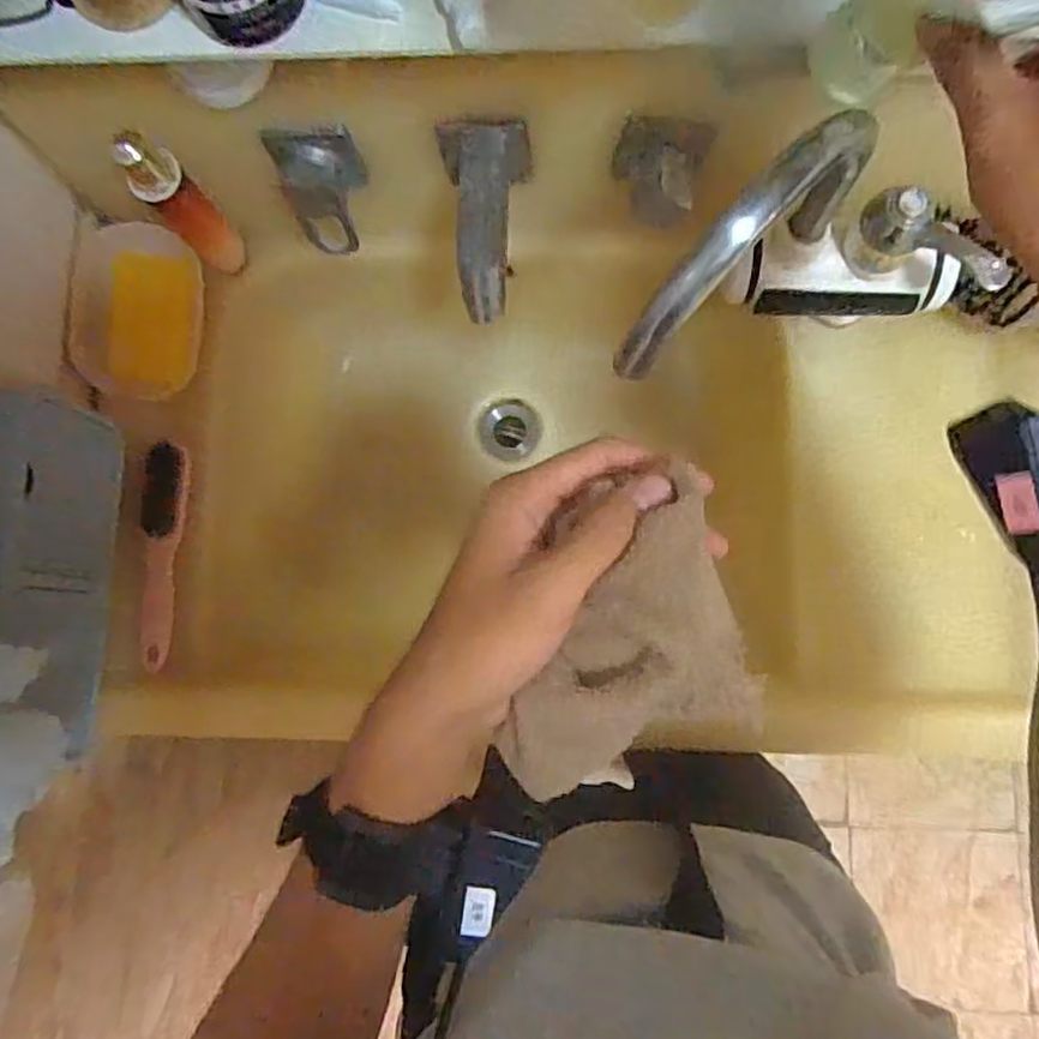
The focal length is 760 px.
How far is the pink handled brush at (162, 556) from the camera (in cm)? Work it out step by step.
Edge pixels: (169, 442), (149, 672)
True size parallel to the image plane ~ 19.4 cm
Size in pixels = sqrt((169 - 149)**2 + (672 - 442)**2) = 231 px
Depth = focal length * true size / size in pixels = 760 * 19.4 / 231 = 63.8 cm
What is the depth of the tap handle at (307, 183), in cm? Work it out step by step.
Edge pixels: (301, 130), (352, 254)
True size parallel to the image plane ~ 10.3 cm
Size in pixels = sqrt((352 - 301)**2 + (254 - 130)**2) = 134 px
Depth = focal length * true size / size in pixels = 760 * 10.3 / 134 = 58.4 cm
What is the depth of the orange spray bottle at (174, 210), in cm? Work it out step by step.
Edge pixels: (114, 136), (244, 266)
True size parallel to the image plane ~ 14.1 cm
Size in pixels = sqrt((244 - 114)**2 + (266 - 136)**2) = 184 px
Depth = focal length * true size / size in pixels = 760 * 14.1 / 184 = 58.2 cm
